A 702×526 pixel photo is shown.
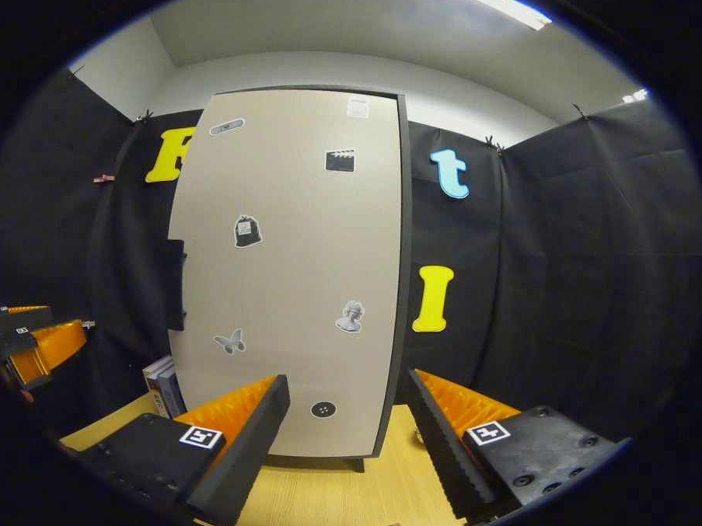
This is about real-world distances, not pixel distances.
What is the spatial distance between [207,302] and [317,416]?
23.6 cm

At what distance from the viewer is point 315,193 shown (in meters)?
0.30

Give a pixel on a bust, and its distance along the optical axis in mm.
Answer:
(351, 316), 301 mm

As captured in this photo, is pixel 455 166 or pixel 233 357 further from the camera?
pixel 455 166

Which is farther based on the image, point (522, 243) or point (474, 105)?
point (474, 105)

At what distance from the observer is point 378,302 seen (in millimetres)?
308

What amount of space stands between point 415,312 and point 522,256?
491 millimetres

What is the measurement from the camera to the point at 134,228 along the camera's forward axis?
2.024 feet

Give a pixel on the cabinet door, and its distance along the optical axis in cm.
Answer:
(294, 273), 29.0 cm

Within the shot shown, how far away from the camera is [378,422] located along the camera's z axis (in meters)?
0.31

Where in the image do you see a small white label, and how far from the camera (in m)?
[357, 107], 0.314 m

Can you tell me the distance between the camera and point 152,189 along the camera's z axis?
0.64 meters

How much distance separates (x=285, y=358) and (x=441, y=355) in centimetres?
79.1

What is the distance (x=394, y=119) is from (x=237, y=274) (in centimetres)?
34.5

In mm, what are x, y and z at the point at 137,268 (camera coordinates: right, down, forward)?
(-734, 21, 623)

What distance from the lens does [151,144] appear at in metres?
0.63

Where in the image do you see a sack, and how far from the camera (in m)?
(247,231), 0.281 m

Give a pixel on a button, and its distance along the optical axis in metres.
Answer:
(322, 409), 0.290 metres

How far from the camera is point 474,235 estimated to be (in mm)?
904

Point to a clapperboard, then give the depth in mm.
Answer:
(340, 160), 305 mm

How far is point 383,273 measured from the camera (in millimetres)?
310

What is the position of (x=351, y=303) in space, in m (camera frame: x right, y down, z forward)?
(0.001, 0.056, 0.301)

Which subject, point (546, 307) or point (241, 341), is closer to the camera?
point (241, 341)
